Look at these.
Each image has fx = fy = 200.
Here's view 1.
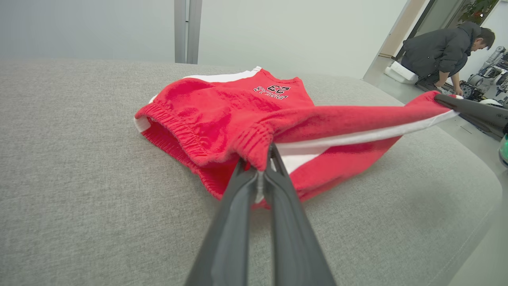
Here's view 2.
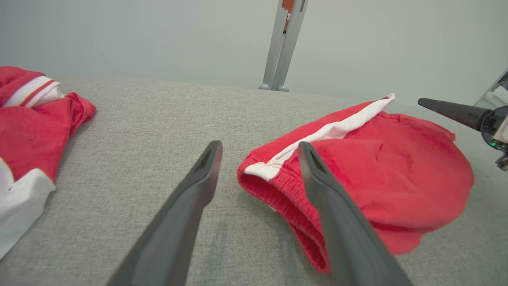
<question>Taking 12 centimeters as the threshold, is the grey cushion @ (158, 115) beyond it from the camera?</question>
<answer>yes</answer>
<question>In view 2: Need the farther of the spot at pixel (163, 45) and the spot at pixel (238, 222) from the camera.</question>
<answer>the spot at pixel (163, 45)</answer>
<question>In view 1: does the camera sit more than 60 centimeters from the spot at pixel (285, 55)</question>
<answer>yes</answer>
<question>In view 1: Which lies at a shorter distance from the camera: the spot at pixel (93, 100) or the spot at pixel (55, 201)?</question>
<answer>the spot at pixel (55, 201)</answer>
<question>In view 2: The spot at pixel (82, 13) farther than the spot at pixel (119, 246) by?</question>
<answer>32.8 centimeters</answer>
